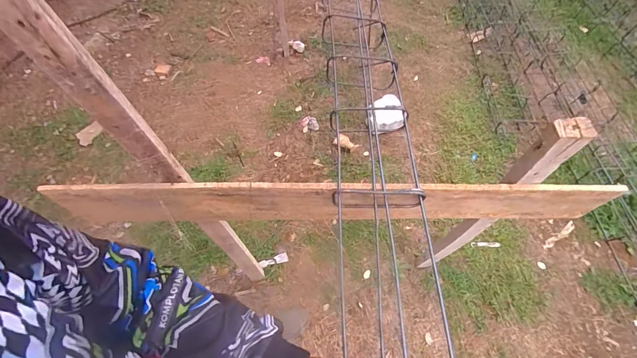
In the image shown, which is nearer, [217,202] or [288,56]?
[217,202]

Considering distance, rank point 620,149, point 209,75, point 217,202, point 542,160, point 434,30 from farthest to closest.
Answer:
point 434,30 > point 209,75 > point 620,149 > point 217,202 > point 542,160

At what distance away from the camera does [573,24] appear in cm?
220.6

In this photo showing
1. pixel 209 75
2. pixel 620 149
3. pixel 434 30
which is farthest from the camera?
pixel 434 30

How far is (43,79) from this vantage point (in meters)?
1.933

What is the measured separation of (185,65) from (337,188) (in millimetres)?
1840

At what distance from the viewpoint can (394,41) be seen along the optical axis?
215.6cm

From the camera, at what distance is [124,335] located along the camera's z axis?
0.360 metres

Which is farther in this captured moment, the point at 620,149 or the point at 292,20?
the point at 292,20

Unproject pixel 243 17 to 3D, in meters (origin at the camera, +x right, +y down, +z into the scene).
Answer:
(-0.539, -1.163, 2.410)

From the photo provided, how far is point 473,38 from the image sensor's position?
2167 mm

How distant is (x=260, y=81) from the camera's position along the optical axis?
2098mm

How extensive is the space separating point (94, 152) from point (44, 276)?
5.780 feet

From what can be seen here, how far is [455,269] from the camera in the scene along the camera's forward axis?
1.379 m

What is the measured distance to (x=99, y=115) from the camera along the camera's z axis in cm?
54.7

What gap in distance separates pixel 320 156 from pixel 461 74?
105.0 cm

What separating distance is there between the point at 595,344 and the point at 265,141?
5.439ft

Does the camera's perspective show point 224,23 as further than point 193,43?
Yes

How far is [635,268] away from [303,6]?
238.3 cm

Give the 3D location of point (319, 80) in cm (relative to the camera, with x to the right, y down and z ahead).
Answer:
(0.8, -60.1, 204.7)

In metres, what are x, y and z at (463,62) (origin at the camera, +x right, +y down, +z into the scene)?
(0.911, -0.733, 2.090)

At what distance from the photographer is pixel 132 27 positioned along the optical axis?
2316 millimetres

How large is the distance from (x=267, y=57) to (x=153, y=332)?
2021 millimetres
